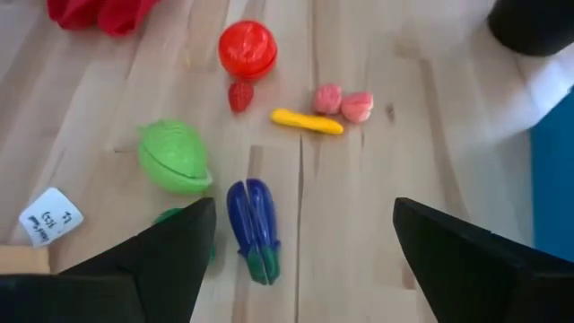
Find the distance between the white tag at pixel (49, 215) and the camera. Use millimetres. 229mm from the camera.
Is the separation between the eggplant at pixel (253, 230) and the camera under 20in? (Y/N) Y
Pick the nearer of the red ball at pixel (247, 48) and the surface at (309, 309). It's the surface at (309, 309).
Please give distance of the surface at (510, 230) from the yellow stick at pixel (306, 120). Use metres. Straight line: 0.185m.
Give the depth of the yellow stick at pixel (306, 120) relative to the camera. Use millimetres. That's 256mm.
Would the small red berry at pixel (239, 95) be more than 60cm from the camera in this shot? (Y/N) N
